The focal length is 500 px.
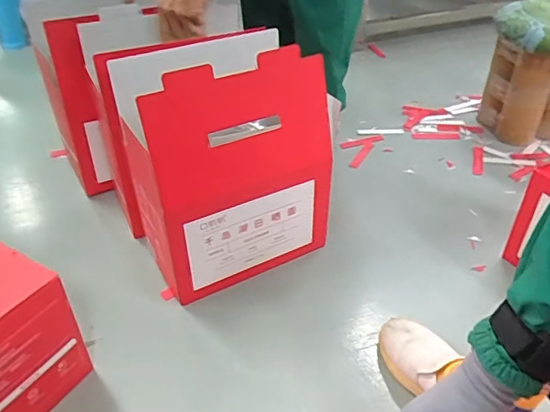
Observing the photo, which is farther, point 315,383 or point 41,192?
point 41,192

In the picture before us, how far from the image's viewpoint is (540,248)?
0.378 meters

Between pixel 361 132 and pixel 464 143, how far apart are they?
26.3cm

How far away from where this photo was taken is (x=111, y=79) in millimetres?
790

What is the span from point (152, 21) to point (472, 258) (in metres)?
0.761

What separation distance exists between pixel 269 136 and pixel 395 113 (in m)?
0.790

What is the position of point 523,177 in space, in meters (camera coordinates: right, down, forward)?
(0.572, -0.065, 1.150)

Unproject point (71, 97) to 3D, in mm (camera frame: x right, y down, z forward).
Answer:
(-418, -223, 1026)

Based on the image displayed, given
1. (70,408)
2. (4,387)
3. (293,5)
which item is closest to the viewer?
(4,387)

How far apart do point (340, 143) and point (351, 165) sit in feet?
0.316

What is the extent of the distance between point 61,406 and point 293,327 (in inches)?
14.18

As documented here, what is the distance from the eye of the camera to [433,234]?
3.348 ft

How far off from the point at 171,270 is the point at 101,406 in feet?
0.780

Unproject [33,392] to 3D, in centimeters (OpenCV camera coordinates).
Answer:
(-32.2, 24.9, 66.8)

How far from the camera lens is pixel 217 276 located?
2.837 ft

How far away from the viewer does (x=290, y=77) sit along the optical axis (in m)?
0.757

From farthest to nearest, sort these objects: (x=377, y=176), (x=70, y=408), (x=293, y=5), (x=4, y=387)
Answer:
(x=377, y=176) > (x=293, y=5) > (x=70, y=408) > (x=4, y=387)

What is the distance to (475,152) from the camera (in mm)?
1251

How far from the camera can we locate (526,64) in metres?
1.225

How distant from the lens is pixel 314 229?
938 mm

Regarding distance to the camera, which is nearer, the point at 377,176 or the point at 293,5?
the point at 293,5

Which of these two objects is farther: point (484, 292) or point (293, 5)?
point (293, 5)

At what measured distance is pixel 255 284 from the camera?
35.62 inches
